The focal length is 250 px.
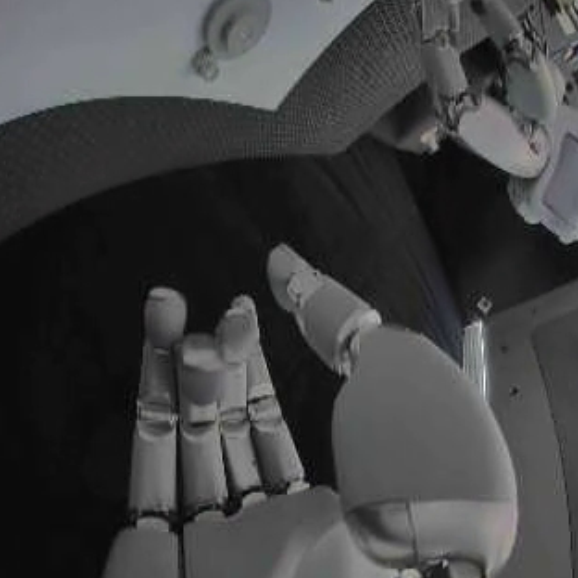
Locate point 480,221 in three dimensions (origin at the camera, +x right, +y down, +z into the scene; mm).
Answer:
(2044, -681, 2202)

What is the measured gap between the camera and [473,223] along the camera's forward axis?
2.264m

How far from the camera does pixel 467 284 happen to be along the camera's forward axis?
8.301ft

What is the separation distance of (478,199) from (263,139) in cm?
272.0

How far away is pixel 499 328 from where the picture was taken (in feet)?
7.349

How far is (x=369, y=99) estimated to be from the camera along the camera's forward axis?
49.8 cm

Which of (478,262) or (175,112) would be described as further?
(478,262)

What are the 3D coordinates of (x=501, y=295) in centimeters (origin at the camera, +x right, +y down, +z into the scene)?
(248.7, -4.9, 228.7)

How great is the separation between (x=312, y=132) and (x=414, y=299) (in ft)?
5.033

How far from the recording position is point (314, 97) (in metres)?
0.380

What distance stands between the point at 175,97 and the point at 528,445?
2530mm

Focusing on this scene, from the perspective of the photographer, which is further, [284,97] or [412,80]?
[412,80]

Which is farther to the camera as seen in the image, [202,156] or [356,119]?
[356,119]

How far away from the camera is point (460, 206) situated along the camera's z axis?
229.6 cm

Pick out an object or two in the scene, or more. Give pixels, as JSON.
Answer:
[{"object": "empty palm", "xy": [241, 460]}]

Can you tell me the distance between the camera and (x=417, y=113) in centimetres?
107.6

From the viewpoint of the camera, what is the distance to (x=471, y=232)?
7.594 feet

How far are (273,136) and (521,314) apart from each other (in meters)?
3.157
